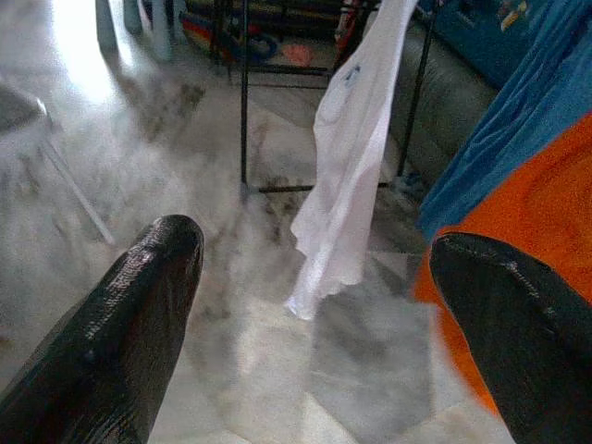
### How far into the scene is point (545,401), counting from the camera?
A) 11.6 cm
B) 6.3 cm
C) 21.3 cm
B

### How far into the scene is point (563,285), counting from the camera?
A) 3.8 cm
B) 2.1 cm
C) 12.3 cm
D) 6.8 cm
D

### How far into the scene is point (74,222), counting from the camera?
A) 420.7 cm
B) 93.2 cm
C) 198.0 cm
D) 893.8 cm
B

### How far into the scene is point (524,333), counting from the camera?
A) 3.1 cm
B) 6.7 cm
B

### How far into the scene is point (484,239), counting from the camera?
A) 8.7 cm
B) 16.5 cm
A

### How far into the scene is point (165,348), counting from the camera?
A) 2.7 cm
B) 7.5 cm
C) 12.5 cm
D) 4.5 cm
B

